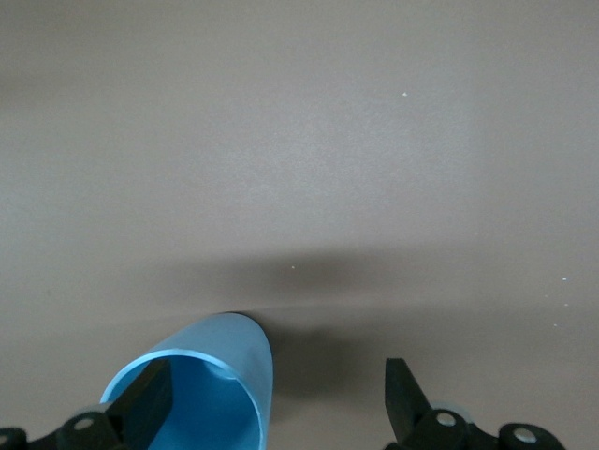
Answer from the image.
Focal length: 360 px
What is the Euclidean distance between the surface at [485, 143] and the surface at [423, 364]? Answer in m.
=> 0.160 meters
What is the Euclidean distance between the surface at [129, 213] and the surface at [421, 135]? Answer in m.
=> 0.211 meters
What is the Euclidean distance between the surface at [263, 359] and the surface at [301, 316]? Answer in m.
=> 0.052 meters
